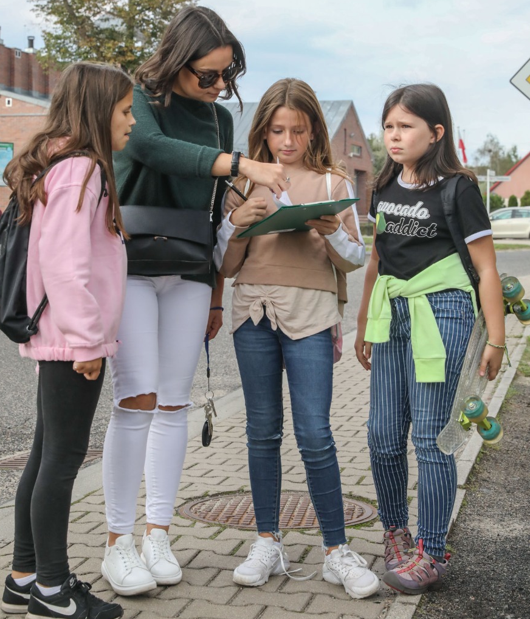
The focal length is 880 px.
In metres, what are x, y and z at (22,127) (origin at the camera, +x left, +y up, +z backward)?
(14.27, 10.70, -51.65)

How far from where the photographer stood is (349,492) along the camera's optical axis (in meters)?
4.84

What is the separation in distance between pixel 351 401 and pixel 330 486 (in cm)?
389

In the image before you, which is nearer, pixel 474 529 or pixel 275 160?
pixel 275 160

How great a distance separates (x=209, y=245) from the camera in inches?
135

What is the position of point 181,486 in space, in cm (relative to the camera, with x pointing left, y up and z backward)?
(47, -99, -494)

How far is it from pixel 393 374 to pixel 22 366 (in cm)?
639

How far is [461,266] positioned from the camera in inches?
132

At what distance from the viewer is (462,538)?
13.6 ft

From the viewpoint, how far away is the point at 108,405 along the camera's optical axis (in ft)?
23.9

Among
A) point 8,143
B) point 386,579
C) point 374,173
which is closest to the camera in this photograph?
point 386,579

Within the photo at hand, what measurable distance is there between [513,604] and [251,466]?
3.74 feet

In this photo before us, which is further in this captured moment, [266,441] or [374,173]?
[374,173]

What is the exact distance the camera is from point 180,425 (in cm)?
361

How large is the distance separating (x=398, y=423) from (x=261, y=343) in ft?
2.11

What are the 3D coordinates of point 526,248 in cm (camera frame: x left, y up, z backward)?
(-1077, 251, -3617)

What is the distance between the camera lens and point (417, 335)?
3.36m

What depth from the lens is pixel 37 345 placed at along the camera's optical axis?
3003 mm

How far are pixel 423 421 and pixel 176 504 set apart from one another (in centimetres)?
172

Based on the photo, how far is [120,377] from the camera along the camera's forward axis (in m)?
3.30

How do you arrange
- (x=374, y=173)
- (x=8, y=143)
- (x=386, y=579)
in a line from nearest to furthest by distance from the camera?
(x=386, y=579)
(x=374, y=173)
(x=8, y=143)

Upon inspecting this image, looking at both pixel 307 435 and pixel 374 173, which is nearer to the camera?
pixel 307 435

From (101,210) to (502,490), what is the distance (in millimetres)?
3019
